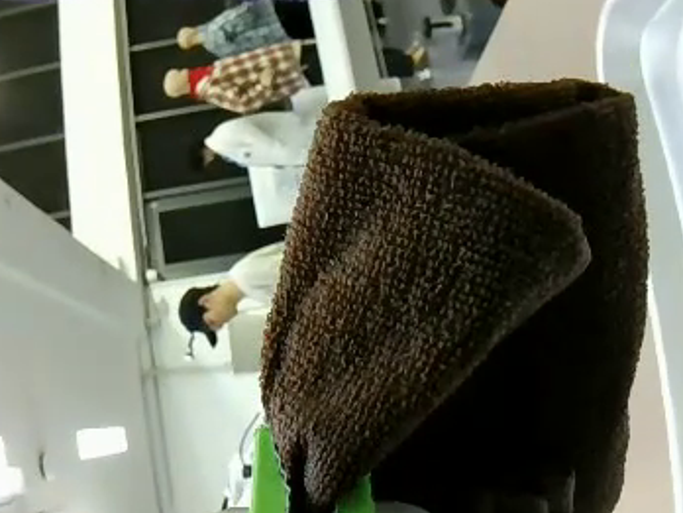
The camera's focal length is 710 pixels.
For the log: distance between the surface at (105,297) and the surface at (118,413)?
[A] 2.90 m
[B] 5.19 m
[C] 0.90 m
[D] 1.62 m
[C] 0.90 m
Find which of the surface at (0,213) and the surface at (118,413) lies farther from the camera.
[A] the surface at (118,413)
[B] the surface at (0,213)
[A] the surface at (118,413)
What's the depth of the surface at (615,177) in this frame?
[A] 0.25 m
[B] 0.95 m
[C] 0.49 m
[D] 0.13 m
[D] 0.13 m
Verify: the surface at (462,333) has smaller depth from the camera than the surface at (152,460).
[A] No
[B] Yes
[B] Yes
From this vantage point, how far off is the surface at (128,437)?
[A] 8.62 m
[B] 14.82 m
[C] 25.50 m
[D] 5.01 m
[D] 5.01 m
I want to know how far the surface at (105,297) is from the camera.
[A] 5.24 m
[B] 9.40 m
[A] 5.24 m
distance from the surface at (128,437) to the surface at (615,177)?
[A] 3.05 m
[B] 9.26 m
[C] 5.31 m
[C] 5.31 m
